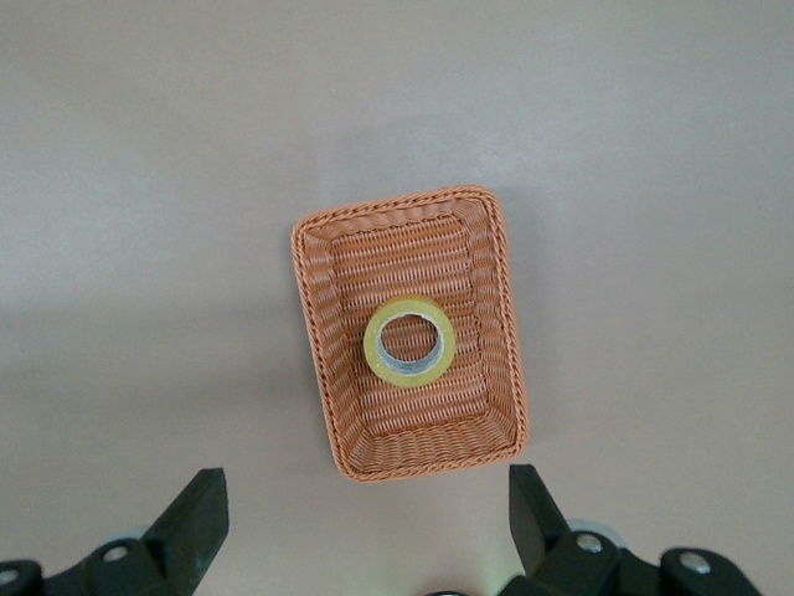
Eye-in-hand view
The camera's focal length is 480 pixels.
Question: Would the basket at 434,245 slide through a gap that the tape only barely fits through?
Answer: no

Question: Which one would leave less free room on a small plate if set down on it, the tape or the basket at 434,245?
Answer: the basket

